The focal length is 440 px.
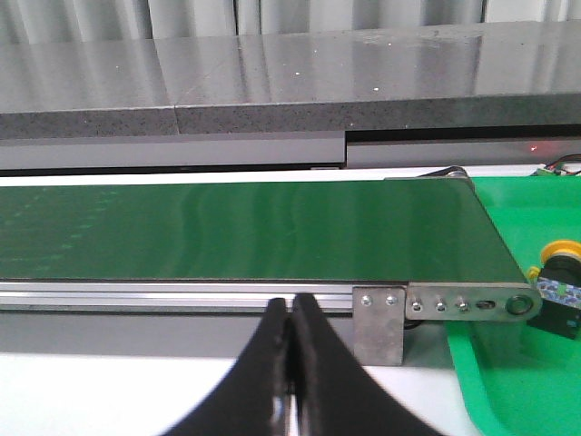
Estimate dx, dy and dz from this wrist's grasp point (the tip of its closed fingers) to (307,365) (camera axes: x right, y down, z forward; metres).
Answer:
(0.002, -0.003, -0.036)

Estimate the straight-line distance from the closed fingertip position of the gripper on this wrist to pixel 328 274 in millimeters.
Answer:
181

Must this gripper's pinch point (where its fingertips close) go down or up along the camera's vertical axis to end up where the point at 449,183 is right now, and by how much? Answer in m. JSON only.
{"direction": "up", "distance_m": 0.054}

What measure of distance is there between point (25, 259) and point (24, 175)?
380 mm

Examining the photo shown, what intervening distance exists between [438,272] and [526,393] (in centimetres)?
9.1

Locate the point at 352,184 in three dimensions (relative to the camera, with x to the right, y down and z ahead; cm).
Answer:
(5.4, -2.2, 40.8)

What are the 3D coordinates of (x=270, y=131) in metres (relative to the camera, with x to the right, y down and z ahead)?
(-0.030, -0.101, 0.579)

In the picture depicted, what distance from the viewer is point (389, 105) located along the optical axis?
0.550 metres

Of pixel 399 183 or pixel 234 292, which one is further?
pixel 399 183

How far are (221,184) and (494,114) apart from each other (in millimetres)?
345

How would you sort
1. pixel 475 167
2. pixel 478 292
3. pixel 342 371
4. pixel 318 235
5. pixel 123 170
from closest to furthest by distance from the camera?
pixel 342 371, pixel 478 292, pixel 318 235, pixel 475 167, pixel 123 170

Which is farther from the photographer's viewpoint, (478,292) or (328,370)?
(478,292)

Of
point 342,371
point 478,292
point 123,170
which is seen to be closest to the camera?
point 342,371

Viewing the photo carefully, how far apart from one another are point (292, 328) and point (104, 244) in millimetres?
295

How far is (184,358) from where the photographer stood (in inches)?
13.17

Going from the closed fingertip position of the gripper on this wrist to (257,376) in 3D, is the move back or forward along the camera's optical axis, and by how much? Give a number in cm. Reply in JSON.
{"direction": "back", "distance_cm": 4.0}

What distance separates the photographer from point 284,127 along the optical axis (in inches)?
22.64

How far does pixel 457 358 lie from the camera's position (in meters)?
0.276

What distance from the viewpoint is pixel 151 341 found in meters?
0.352

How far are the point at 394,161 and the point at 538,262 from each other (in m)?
0.241

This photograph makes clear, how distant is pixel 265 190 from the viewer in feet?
1.354

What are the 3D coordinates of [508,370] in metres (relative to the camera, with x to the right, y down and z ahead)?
(0.142, 0.107, 0.297)

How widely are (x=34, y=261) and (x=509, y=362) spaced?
0.348 m

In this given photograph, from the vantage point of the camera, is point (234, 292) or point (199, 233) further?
point (199, 233)

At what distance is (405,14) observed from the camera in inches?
42.51

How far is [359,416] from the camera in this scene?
0.213 feet

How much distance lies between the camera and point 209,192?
1.369 ft
